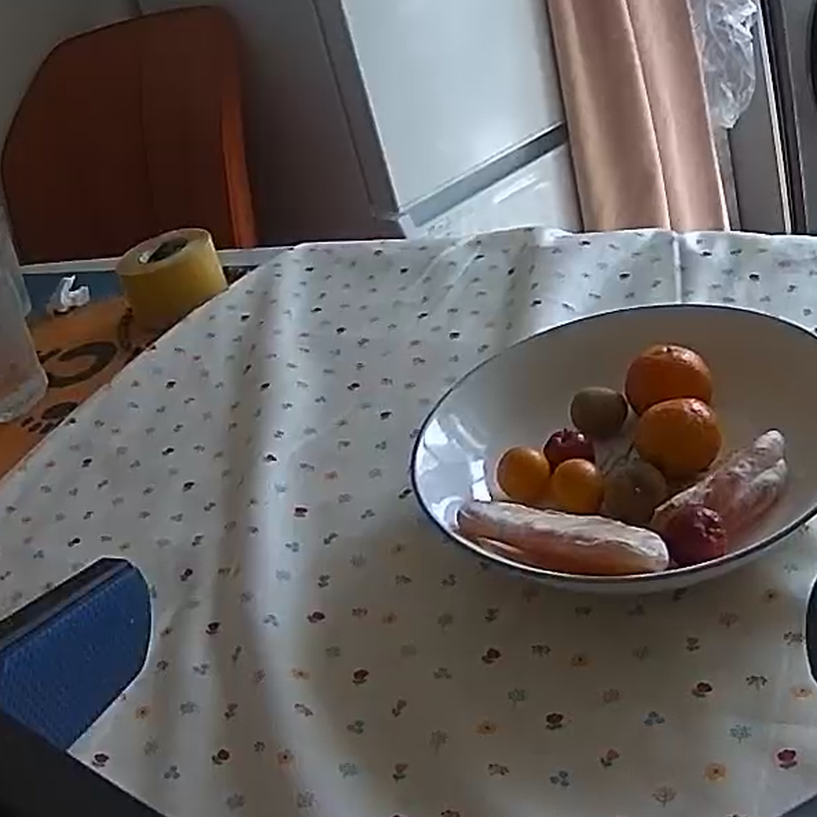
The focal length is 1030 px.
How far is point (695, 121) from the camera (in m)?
1.537
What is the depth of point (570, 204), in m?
1.506
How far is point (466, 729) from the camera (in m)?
0.371
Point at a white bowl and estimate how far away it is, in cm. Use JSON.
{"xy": [775, 374], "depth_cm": 48.7}
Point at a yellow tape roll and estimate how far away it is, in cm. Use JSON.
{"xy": [171, 275], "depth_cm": 75.8}
